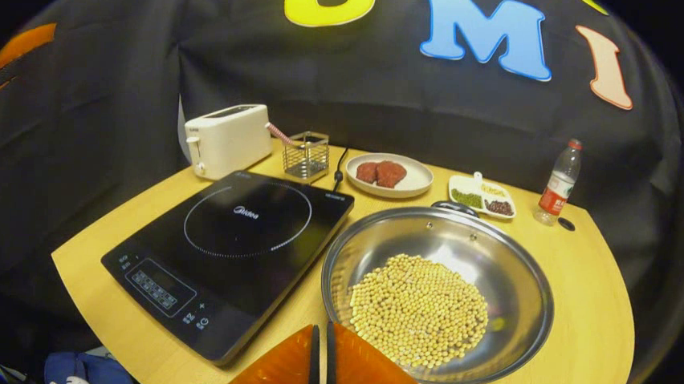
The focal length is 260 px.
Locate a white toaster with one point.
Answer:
(227, 139)

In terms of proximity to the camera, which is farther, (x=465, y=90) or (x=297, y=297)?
(x=465, y=90)

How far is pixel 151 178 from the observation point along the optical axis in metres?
0.874

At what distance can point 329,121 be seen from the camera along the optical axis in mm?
759

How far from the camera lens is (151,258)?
0.798 feet

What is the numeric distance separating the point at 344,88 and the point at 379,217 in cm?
52.4

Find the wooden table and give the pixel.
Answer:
[587,347]

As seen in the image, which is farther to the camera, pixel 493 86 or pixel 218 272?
pixel 493 86

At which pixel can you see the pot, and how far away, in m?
(438,291), 0.280 m

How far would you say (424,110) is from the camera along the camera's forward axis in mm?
641

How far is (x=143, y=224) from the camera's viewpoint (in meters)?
0.371

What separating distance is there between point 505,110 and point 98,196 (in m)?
1.426

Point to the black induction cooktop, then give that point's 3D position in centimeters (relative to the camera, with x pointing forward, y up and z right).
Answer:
(234, 247), at (28.4, -7.4, -13.0)

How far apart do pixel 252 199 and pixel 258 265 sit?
0.156m

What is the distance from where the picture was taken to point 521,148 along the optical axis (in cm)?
56.8

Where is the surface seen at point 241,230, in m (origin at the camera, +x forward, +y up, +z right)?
(0.315, -0.055, -0.131)

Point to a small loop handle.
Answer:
(453, 206)

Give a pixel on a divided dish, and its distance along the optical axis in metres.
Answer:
(482, 196), 0.532 metres

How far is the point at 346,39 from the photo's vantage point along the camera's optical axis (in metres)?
0.611

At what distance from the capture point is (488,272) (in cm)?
29.2

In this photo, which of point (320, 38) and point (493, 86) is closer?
point (493, 86)

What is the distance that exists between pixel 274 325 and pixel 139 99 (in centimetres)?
104.0

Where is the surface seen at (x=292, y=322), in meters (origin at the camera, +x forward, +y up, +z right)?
(0.242, -0.160, -0.052)
